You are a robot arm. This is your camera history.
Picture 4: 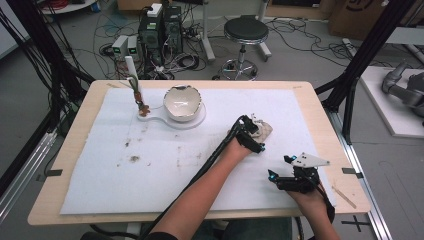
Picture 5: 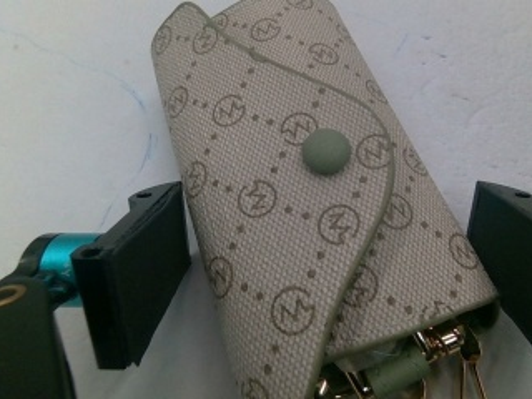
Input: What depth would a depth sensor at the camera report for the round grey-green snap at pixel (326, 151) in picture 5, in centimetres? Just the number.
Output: 7.3
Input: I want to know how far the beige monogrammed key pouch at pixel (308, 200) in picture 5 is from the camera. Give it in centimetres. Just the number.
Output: 7.3
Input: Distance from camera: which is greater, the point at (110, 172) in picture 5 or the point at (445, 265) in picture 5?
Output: point at (110, 172) in picture 5
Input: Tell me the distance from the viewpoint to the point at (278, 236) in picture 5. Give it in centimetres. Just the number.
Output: 7.1
